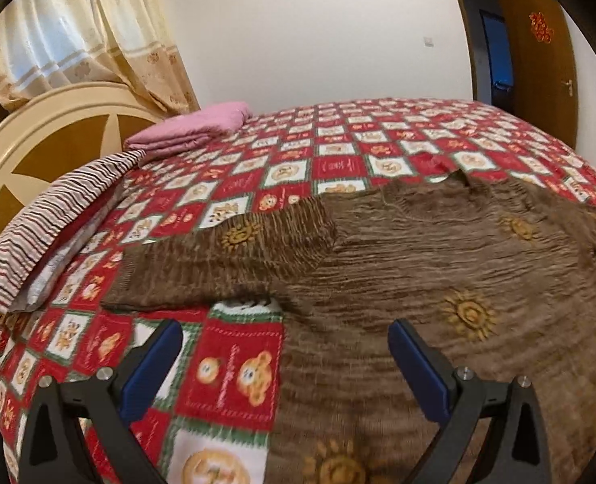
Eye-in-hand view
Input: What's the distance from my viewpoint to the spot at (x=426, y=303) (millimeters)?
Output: 180 millimeters.
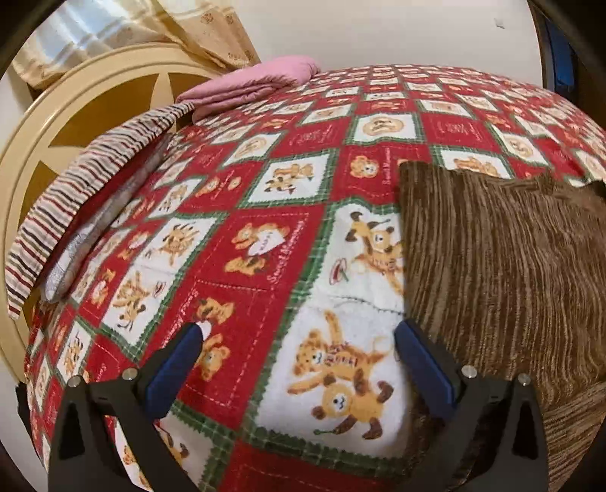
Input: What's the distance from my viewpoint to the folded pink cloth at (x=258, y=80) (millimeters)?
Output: 599 millimeters.
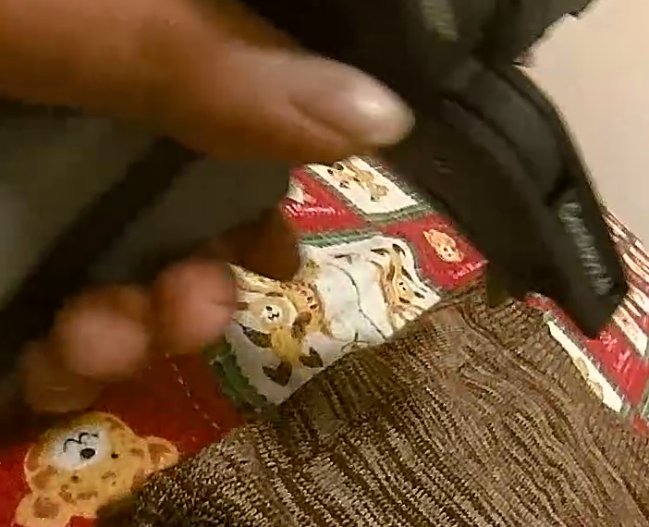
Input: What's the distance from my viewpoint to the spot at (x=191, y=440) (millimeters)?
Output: 134 millimeters.
